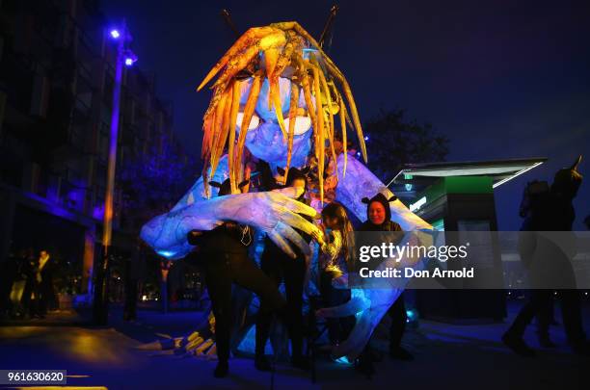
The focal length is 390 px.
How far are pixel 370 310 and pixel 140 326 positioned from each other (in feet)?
19.2

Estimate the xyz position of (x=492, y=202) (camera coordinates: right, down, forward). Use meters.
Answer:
(3.79, 0.15, 7.58)

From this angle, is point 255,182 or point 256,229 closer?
point 256,229

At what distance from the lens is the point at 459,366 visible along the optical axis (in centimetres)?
346

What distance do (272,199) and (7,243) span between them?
1437 cm

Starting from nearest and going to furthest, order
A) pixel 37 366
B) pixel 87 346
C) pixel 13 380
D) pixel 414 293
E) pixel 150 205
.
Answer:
pixel 13 380, pixel 37 366, pixel 87 346, pixel 414 293, pixel 150 205

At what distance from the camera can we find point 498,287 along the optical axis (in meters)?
7.18

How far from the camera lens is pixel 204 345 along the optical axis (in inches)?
162

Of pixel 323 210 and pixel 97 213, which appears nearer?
pixel 323 210

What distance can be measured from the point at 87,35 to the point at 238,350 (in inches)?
921

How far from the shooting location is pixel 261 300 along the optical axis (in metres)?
3.36

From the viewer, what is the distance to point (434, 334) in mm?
5754

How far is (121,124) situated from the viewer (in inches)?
1064

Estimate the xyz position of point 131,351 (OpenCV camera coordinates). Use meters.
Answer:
(-1.84, 1.76, 4.43)

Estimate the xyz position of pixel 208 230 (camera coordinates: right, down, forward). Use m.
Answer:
(-0.74, 0.30, 3.36)

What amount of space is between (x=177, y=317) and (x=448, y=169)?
777 centimetres

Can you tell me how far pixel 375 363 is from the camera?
3.59m

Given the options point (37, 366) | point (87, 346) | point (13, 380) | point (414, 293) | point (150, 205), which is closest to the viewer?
point (13, 380)

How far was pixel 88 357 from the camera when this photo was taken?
13.1 ft

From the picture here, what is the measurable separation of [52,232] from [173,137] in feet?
72.9

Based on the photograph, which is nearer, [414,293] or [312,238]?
[312,238]

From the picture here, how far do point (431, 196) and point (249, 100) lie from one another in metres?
6.23

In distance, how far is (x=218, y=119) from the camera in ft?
11.8
